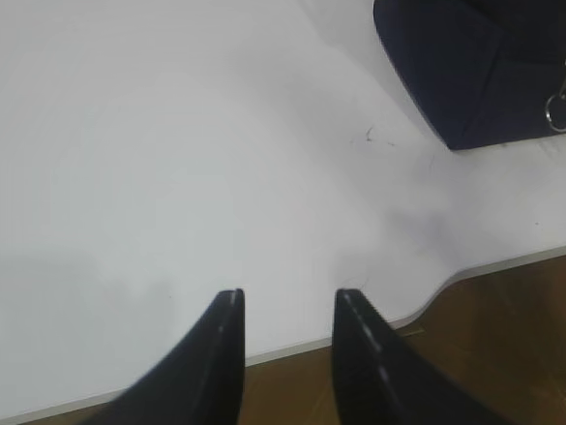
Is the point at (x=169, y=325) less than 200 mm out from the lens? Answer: Nope.
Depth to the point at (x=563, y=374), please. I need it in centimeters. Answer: About 104 cm.
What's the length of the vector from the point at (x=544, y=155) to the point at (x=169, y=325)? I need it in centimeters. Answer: About 34 cm.
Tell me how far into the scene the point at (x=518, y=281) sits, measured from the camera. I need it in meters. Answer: About 1.16 m.
